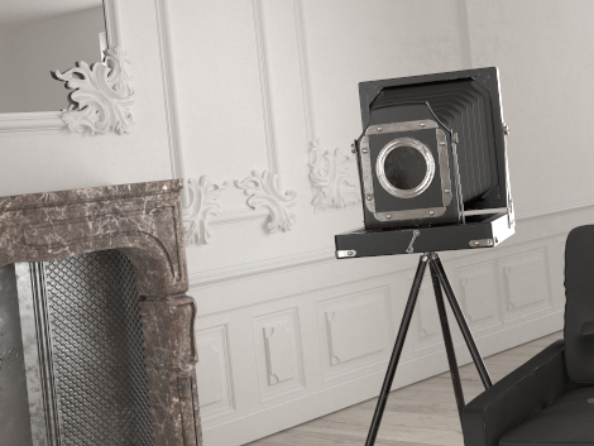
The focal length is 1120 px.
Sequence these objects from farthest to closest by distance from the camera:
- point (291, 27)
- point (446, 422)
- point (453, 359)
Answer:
1. point (291, 27)
2. point (446, 422)
3. point (453, 359)

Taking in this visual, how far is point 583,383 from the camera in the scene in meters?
3.41

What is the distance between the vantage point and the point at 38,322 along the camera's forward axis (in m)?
4.54

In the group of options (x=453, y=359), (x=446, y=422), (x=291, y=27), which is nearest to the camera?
(x=453, y=359)

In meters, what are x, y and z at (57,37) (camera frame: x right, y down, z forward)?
(-0.96, -0.75, 4.58)

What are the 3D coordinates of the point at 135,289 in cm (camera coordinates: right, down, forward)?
(-62, 26, 446)

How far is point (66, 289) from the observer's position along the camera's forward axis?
4.56 m

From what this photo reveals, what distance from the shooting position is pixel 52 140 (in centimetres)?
455

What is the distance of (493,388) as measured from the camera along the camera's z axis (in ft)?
9.97

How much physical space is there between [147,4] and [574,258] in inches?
91.7

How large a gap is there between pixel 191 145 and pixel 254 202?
17.3 inches

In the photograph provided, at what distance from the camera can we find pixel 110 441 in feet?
15.1

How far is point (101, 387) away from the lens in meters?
4.59

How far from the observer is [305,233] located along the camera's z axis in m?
5.56

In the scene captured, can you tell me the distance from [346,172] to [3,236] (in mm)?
2314

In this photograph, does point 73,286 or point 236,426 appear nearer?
point 73,286

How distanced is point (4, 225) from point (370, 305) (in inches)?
97.1

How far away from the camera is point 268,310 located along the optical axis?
5350 mm

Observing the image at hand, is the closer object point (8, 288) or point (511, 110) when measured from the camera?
point (8, 288)

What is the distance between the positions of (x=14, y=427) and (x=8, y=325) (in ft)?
1.30

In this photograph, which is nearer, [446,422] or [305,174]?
[446,422]

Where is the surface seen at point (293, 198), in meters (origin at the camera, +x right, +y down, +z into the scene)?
(-0.01, -0.12, 5.44)

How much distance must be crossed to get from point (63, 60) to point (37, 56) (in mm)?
122
